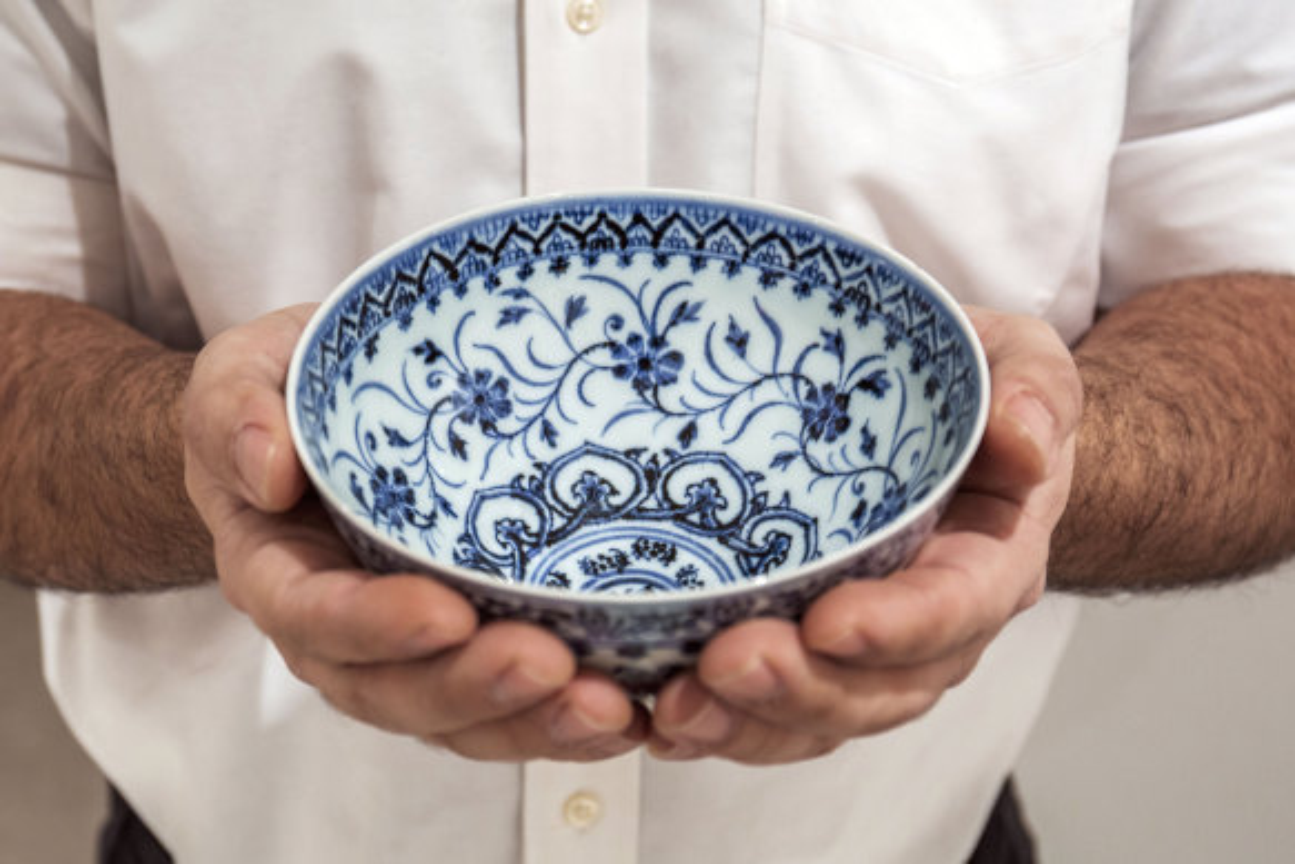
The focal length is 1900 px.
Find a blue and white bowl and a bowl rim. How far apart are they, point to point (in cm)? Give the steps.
Blue and white bowl: at (640, 418), depth ~ 50.4 cm
Bowl rim: at (638, 600), depth ~ 36.0 cm
Gap across the image ~ 3.6 cm
Depth gap = 50.4 - 36.0 = 14.4 cm
Total distance = sqrt(gap across the image**2 + depth gap**2) = sqrt(3.6**2 + 14.4**2) = 14.8 cm
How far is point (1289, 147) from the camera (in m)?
0.553
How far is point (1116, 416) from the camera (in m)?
0.542
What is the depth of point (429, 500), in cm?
47.9
